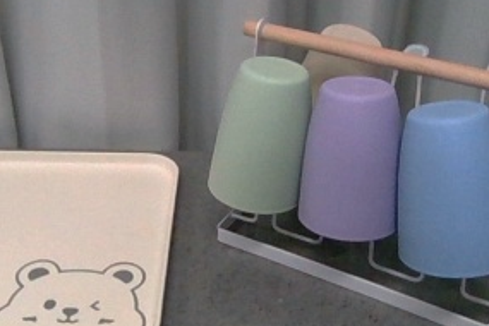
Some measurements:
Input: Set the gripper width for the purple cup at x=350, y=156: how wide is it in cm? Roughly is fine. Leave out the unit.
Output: 7
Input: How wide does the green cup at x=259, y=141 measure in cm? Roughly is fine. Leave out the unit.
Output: 7
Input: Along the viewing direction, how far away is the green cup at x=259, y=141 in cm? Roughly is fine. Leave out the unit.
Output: 52
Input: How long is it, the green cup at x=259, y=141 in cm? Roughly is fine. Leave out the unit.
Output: 12
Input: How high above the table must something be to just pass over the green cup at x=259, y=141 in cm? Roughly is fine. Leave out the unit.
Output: 16
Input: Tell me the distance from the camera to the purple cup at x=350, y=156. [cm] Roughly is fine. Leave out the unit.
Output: 48
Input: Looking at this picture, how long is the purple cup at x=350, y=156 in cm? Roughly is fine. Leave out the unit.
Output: 12
